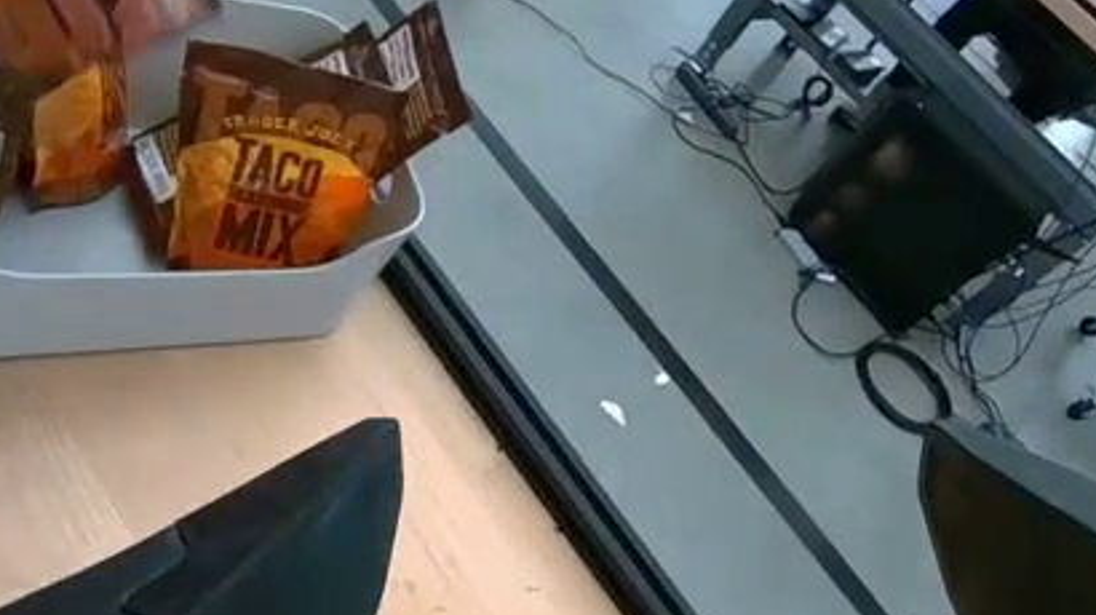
**Is the packet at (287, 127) slimmer than 3 cm? (yes/no)**
No.

**Is the packet to the right of the white tray at (44, 284) or to the left of it, in the image?**
Right.

**The white tray at (44, 284) won't move. To reach it, does the packet go up or down in the image?**
Down.

